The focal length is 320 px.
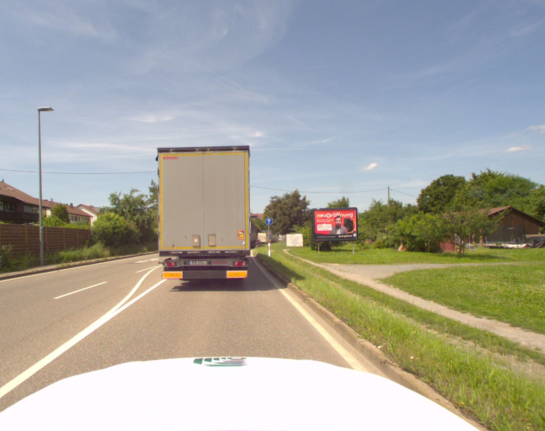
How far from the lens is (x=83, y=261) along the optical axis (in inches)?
678

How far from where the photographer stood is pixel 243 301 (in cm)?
808

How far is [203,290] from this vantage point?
8.78 meters

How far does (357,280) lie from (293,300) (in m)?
6.97

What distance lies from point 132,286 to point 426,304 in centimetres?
842

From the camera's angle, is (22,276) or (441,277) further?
(441,277)

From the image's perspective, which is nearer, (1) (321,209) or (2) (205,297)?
(2) (205,297)

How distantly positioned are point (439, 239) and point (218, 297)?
927 inches

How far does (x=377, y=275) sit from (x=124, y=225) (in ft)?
63.0

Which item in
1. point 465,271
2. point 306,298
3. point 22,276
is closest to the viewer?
point 306,298

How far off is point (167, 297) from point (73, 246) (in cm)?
1530

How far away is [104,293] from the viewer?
823 cm

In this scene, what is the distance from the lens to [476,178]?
61.0 meters

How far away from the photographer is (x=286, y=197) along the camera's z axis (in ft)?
178

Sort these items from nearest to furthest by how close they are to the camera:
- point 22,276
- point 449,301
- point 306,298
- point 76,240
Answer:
1. point 306,298
2. point 449,301
3. point 22,276
4. point 76,240

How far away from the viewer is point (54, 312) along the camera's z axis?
590 cm

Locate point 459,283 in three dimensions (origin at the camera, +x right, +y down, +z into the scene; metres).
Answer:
(6.25, 2.35, 12.44)

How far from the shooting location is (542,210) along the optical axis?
151 feet

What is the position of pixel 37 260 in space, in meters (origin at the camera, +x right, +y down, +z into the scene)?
(-12.11, 2.23, 14.76)

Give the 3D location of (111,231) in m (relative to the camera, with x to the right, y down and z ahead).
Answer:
(-12.17, 1.12, 22.57)

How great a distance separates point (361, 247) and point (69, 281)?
1263 inches

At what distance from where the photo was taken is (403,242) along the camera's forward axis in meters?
34.3
